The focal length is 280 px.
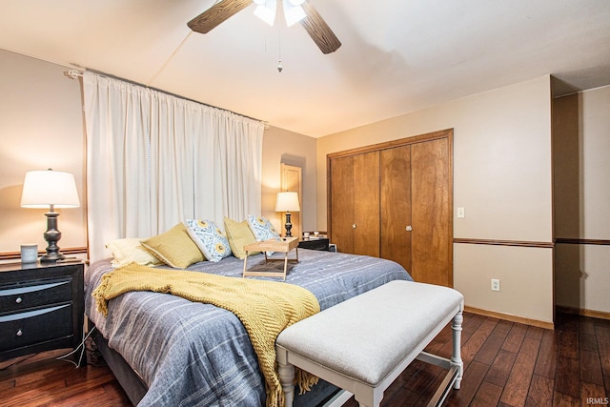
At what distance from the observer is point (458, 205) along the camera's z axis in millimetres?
3178

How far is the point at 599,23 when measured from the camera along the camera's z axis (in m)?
1.89

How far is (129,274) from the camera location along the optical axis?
1.80 m

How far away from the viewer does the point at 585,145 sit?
9.52 ft

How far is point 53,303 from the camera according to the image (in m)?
1.94

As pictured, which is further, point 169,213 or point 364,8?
point 169,213

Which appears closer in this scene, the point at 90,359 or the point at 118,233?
the point at 90,359

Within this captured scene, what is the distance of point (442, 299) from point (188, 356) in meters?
1.30

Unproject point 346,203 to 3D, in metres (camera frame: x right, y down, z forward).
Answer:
(0.62, 0.00, 4.27)

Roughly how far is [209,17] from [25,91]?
71.8 inches

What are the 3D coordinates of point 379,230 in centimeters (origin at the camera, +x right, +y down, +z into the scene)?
(101, 36, 386)

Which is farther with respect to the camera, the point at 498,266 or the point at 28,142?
the point at 498,266

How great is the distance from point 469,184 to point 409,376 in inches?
84.7

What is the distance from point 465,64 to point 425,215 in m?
1.66

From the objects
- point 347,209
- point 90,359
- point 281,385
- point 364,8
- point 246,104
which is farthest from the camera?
point 347,209

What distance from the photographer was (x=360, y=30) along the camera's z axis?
6.41 ft

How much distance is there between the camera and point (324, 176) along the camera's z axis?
457 centimetres

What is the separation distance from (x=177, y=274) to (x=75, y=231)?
1339 millimetres

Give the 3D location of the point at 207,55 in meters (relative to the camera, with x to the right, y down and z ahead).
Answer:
(-0.77, -1.16, 2.24)

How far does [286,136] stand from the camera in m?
4.21

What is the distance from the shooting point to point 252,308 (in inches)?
48.5

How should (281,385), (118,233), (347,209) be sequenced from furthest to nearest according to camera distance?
(347,209) > (118,233) > (281,385)

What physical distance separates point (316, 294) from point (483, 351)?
62.3 inches
